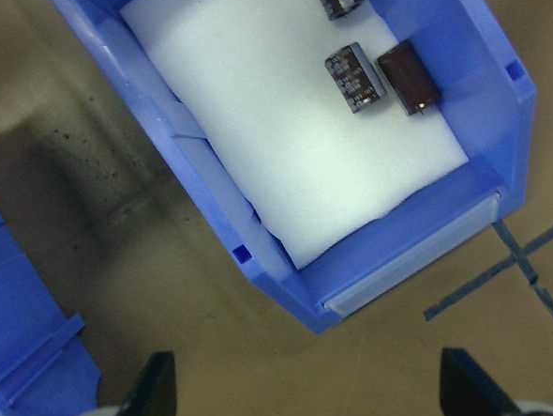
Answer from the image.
Input: How much distance separates the camera from pixel column 268, row 46?
A. 77.0 centimetres
B. 52.1 centimetres
C. 35.2 centimetres
Output: C
Input: How much distance separates the camera from pixel column 324, row 279?
A. 59.8 centimetres
B. 35.7 centimetres
C. 21.3 centimetres
D. 100.2 centimetres
Output: B
Input: Looking at this photo, what's the depth of pixel column 45, row 226?
A. 39.5 centimetres
B. 78.6 centimetres
C. 19.8 centimetres
D. 156.5 centimetres
Output: A
Input: How far is pixel column 49, row 137 from me, looking through this camera?
A. 72.1 centimetres
B. 38.4 centimetres
C. 135.4 centimetres
Output: B
Input: From this vantage point, how far off is pixel column 108, row 132?
A. 9.9 centimetres
B. 19.5 centimetres
C. 5.1 centimetres
D. 38.3 centimetres
Output: D
